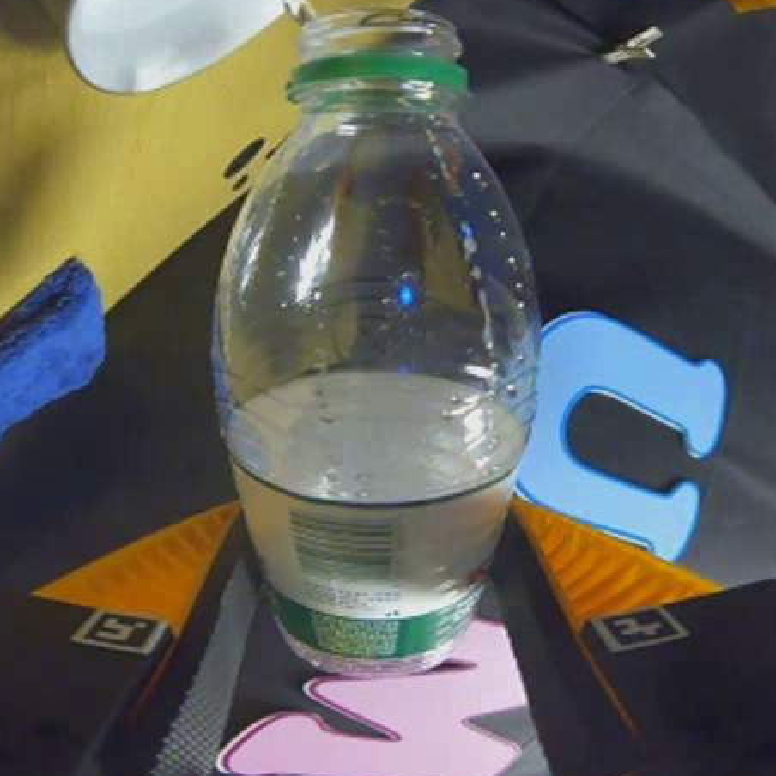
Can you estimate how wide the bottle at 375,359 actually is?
A gripper closing on the bottle at 375,359 needs an opening of about 0.059 meters.
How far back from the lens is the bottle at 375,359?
Looking through the camera, the bottle at 375,359 is about 0.093 meters away.
